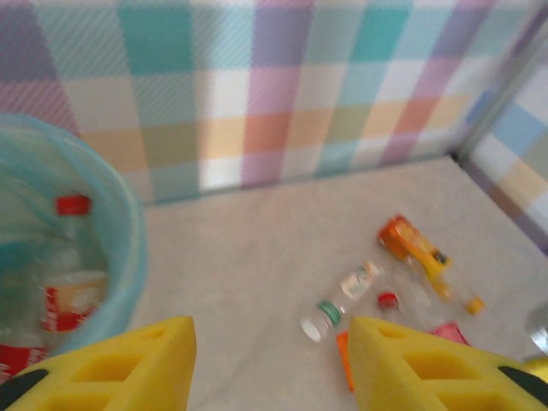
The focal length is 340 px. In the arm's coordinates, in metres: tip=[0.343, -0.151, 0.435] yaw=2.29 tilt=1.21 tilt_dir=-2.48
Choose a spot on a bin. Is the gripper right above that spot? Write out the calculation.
Bin: at (129, 248)
Spot straight below the gripper: below the image
Offset right in the image ≈ -0.086 m
Offset up in the image ≈ 0.106 m
Image right, in the arm's axes = (cos(yaw), sin(yaw)) = (cos(2.29), sin(2.29)) = (-0.659, 0.752)
Image up, in the arm's axes = (-sin(yaw), cos(yaw)) = (-0.752, -0.659)
Move = offset right * image right + offset up * image up = -0.086 * (-0.659, 0.752) + 0.106 * (-0.752, -0.659) = (-0.023, -0.135) m
Goal = tip + move = (0.343, -0.151) + (-0.023, -0.135) = (0.320, -0.286) m
Distance to move = sqrt((-0.023)^2 + (-0.135)^2) = 0.137 m
Lined up (within 0.02 m)? 0.137 >= 0.02, so no
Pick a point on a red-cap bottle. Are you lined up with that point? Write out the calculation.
Red-cap bottle: at (73, 258)
Spot straight below the gripper: below the image
Offset right in the image ≈ -0.175 m
Offset up in the image ≈ 0.160 m
Image right, in the arm's axes = (cos(yaw), sin(yaw)) = (cos(2.29), sin(2.29)) = (-0.659, 0.752)
Image up, in the arm's axes = (-sin(yaw), cos(yaw)) = (-0.752, -0.659)
Move = offset right * image right + offset up * image up = -0.175 * (-0.659, 0.752) + 0.160 * (-0.752, -0.659) = (-0.005, -0.237) m
Goal = tip + move = (0.343, -0.151) + (-0.005, -0.237) = (0.338, -0.388) m
Distance to move = sqrt((-0.005)^2 + (-0.237)^2) = 0.237 m
Lined up (within 0.02 m)? 0.237 >= 0.02, so no
